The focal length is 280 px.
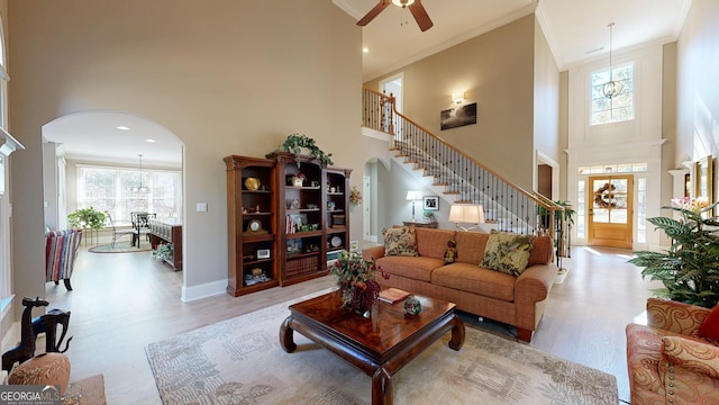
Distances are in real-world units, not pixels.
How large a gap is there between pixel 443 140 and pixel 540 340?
17.2 feet

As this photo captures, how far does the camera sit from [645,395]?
1.41 m

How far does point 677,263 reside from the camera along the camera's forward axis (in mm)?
2156

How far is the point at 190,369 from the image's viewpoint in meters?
2.14

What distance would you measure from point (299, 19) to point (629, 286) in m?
6.59

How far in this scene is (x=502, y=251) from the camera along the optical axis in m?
3.01

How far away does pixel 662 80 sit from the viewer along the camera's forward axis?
21.3 ft

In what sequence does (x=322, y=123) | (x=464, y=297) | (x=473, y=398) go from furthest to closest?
(x=322, y=123)
(x=464, y=297)
(x=473, y=398)

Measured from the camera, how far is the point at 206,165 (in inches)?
146

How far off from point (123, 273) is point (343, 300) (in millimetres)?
4659

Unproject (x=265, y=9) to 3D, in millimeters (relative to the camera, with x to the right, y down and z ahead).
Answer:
(-1421, -2919, 4242)

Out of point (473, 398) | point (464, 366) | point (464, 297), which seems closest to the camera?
point (473, 398)

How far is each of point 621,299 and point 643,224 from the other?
4.76 meters

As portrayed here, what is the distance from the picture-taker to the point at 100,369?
2.14 meters

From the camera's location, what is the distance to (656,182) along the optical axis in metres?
6.54

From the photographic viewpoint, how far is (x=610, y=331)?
274cm

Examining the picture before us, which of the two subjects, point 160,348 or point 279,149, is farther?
point 279,149

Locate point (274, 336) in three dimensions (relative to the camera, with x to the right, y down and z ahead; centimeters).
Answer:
(-80, 126, 263)

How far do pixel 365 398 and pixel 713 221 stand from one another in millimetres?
3110

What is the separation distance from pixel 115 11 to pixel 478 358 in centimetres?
497

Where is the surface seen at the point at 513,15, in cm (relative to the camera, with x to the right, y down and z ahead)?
(318, -386, 577)

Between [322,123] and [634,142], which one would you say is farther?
[634,142]
